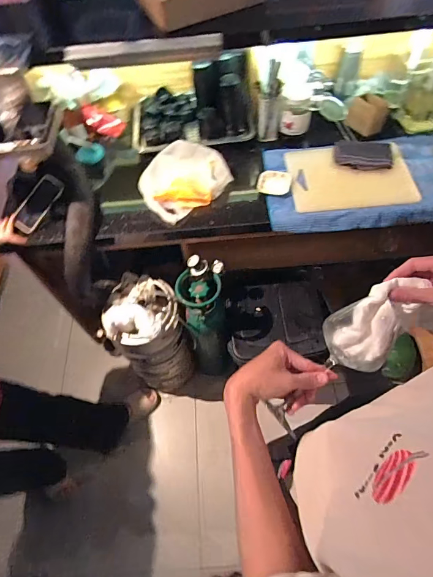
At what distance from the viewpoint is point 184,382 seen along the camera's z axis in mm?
1480

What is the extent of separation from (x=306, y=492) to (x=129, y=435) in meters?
1.22

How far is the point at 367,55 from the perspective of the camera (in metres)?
1.15

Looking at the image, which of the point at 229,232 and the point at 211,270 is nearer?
the point at 229,232

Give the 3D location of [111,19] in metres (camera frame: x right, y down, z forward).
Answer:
(-0.296, -0.757, 1.018)

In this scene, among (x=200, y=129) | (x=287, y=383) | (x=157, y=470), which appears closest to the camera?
(x=287, y=383)

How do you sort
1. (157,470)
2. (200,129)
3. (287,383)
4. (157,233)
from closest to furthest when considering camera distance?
(287,383) → (157,233) → (200,129) → (157,470)

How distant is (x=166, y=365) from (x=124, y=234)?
0.55 m

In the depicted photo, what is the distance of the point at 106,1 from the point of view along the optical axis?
0.97 metres

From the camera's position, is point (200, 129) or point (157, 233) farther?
point (200, 129)

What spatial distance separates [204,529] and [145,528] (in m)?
0.21

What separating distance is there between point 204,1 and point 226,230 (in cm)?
56.4

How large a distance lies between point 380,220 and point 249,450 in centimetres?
80.5

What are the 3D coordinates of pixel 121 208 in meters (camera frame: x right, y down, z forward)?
(-0.382, -0.321, 1.469)

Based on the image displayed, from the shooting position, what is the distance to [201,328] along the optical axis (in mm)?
1216

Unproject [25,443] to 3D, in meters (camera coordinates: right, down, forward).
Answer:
(-0.619, 0.502, 1.198)

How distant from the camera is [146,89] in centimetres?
125.1

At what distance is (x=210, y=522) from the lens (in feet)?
4.42

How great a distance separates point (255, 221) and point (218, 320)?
1.252 ft

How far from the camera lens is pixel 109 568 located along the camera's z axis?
119.8 cm

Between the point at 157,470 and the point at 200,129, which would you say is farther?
the point at 157,470

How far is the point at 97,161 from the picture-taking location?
1182 mm

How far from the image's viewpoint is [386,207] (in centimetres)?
100.4
